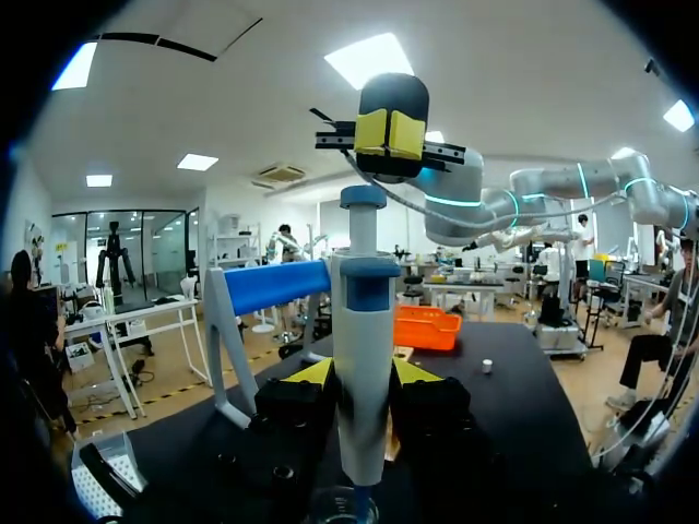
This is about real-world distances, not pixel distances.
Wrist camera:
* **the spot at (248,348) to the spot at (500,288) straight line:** 2.59 m
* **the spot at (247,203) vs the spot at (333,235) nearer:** the spot at (247,203)
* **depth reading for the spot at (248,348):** 2.31 m
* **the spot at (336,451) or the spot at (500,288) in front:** the spot at (336,451)
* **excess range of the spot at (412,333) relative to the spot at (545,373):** 0.26 m
